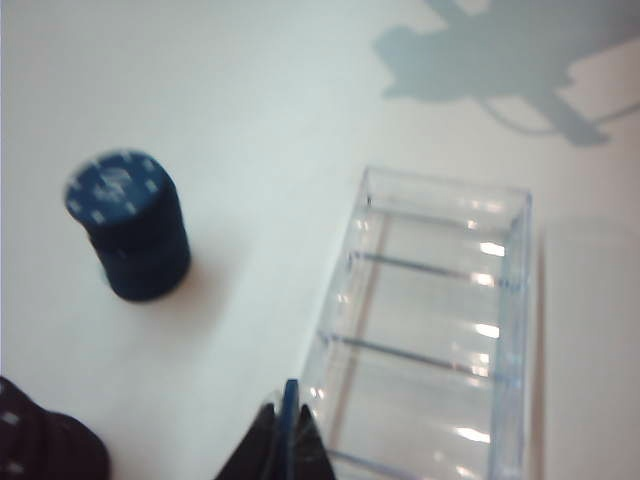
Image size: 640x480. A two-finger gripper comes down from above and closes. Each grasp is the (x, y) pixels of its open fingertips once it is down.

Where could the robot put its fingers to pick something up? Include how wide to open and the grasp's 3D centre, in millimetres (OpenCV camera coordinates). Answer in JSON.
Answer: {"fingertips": [[74, 272], [208, 200]], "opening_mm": 64, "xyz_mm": [-82, -3, 203]}

